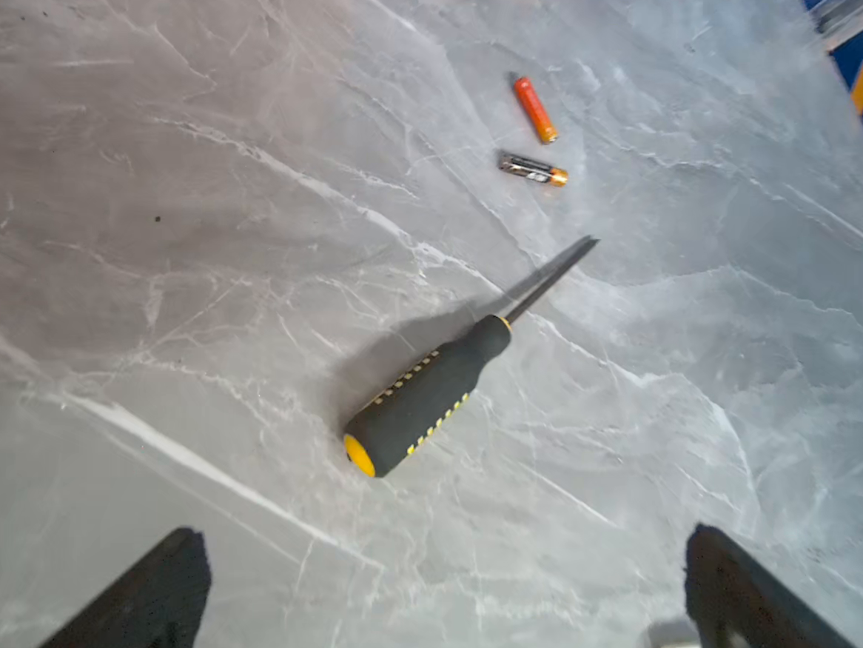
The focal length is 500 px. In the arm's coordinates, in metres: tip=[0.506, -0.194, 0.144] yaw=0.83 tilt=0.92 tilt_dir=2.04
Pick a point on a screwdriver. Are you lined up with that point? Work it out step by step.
Screwdriver: at (423, 397)
Going straight down, the gripper lands at: (312, 521)
Offset right in the image ≈ 0.037 m
Offset up in the image ≈ 0.045 m
Image right, in the arm's axes = (cos(yaw), sin(yaw)) = (cos(0.83), sin(0.83)) = (0.675, 0.738)
Image up, in the arm's axes = (-sin(yaw), cos(yaw)) = (-0.738, 0.675)
Move = offset right × image right + offset up × image up = 0.037 × (0.675, 0.738) + 0.045 × (-0.738, 0.675) = (-0.008, 0.058) m
Goal = tip + move = (0.506, -0.194) + (-0.008, 0.058) = (0.498, -0.136) m
Length of the move = √((-0.008)² + 0.058²) = 0.059 m
Lined up (within 0.02 m)? 0.059 ≥ 0.02, so no
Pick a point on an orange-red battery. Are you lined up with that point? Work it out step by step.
Orange-red battery: at (527, 94)
Going straight down, the gripper lands at: (312, 521)
Offset right in the image ≈ 0.110 m
Offset up in the image ≈ 0.225 m
Image right, in the arm's axes = (cos(yaw), sin(yaw)) = (cos(0.83), sin(0.83)) = (0.675, 0.738)
Image up, in the arm's axes = (-sin(yaw), cos(yaw)) = (-0.738, 0.675)
Move = offset right × image right + offset up × image up = 0.110 × (0.675, 0.738) + 0.225 × (-0.738, 0.675) = (-0.092, 0.233) m
Goal = tip + move = (0.506, -0.194) + (-0.092, 0.233) = (0.414, 0.039) m
Length of the move = √((-0.092)² + 0.233²) = 0.251 m
Lined up (within 0.02 m)? 0.251 ≥ 0.02, so no
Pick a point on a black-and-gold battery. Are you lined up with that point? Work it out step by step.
Black-and-gold battery: at (517, 165)
Going straight down, the gripper lands at: (312, 521)
Offset right in the image ≈ 0.101 m
Offset up in the image ≈ 0.175 m
Image right, in the arm's axes = (cos(yaw), sin(yaw)) = (cos(0.83), sin(0.83)) = (0.675, 0.738)
Image up, in the arm's axes = (-sin(yaw), cos(yaw)) = (-0.738, 0.675)
Move = offset right × image right + offset up × image up = 0.101 × (0.675, 0.738) + 0.175 × (-0.738, 0.675) = (-0.061, 0.193) m
Goal = tip + move = (0.506, -0.194) + (-0.061, 0.193) = (0.445, -0.001) m
Length of the move = √((-0.061)² + 0.193²) = 0.202 m
Lined up (within 0.02 m)? 0.202 ≥ 0.02, so no
